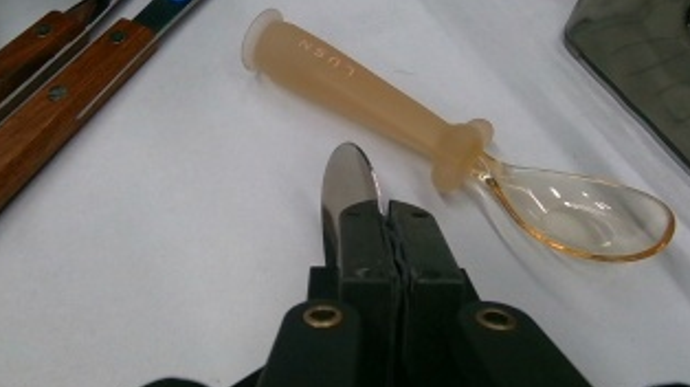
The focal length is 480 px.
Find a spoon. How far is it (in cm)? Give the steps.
Pixel: (594, 218)
Opposite edges: (244, 45), (659, 250)
Apparent span = √((659 - 244)² + (250 - 45)²) = 463 px
True span ≈ 13.6 cm
Depth = focal length · true span / apparent span = 480 · 13.6 / 463 = 14.1 cm
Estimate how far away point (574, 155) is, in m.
0.145
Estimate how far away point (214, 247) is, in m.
0.130
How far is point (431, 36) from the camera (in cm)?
17.0
